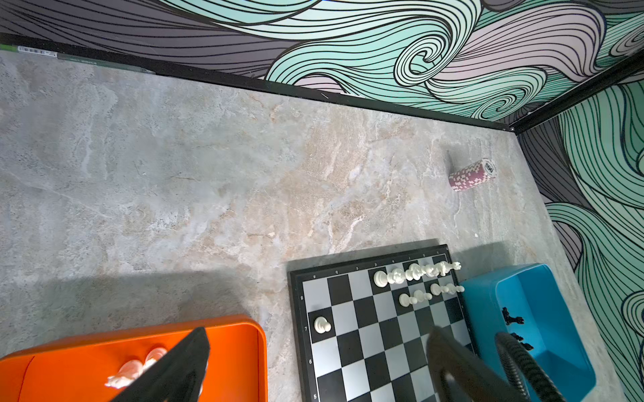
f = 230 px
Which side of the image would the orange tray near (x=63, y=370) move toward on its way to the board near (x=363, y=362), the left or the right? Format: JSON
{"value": "right"}
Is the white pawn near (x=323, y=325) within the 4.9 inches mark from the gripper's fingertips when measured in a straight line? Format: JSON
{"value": false}
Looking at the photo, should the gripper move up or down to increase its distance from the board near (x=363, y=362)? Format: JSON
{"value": "up"}
